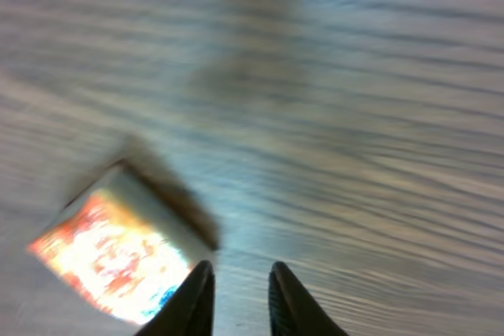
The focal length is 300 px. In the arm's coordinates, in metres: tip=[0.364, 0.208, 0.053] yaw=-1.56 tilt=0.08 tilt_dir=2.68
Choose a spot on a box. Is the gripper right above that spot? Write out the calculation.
Box: at (117, 247)
Going straight down, the gripper lands at: (245, 178)
Gap right in the image ≈ -0.057 m
Gap up in the image ≈ -0.022 m
Image right, in the arm's axes = (cos(yaw), sin(yaw)) = (cos(-1.56), sin(-1.56)) = (0.011, -1.000)
Image up, in the arm's axes = (-sin(yaw), cos(yaw)) = (1.000, 0.011)
Move = gap right × image right + gap up × image up = -0.057 × (0.011, -1.000) + (-0.022) × (1.000, 0.011) = (-0.023, 0.057) m
New position = tip + move = (0.364, 0.208) + (-0.023, 0.057) = (0.341, 0.265) m
Length of the move = √((-0.023)² + 0.057²) = 0.061 m
Lined up (within 0.02 m)? 0.061 ≥ 0.02, so no
